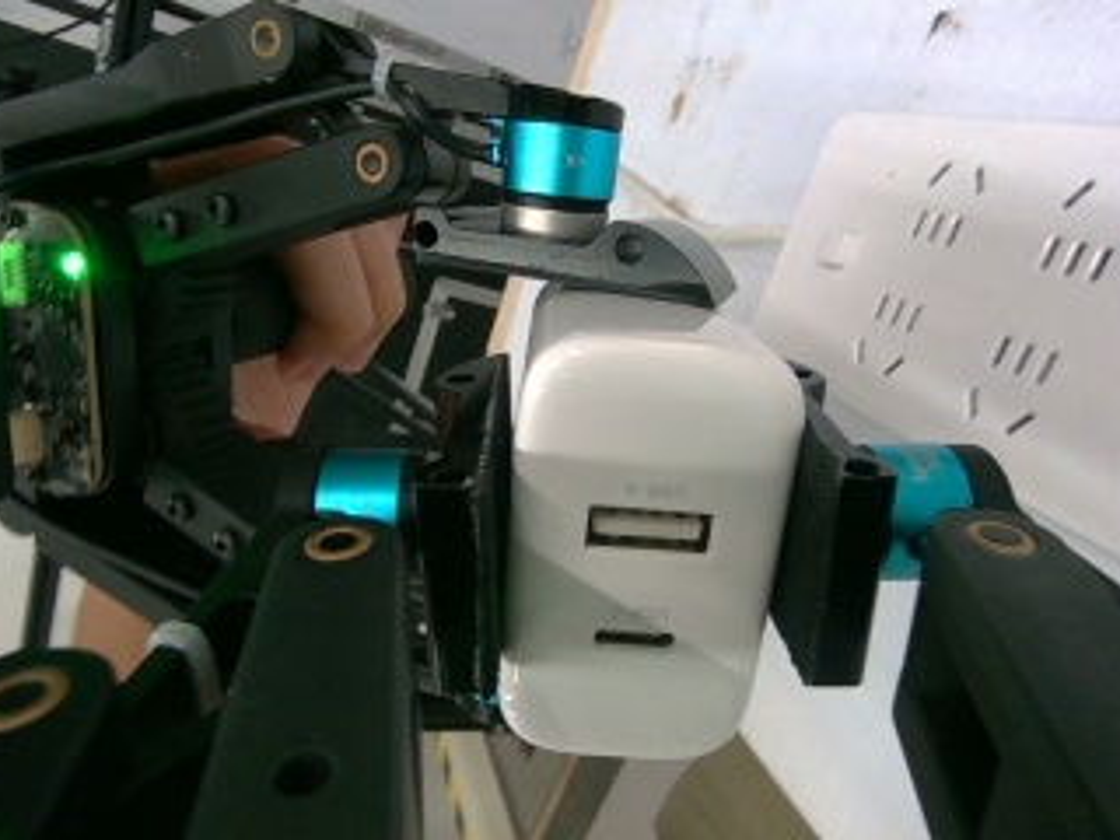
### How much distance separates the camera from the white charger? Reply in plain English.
Approximately 0.081 meters.

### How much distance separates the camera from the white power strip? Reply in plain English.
Approximately 0.184 meters.

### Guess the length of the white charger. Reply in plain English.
I'd say 0.056 meters.

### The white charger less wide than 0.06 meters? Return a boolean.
True

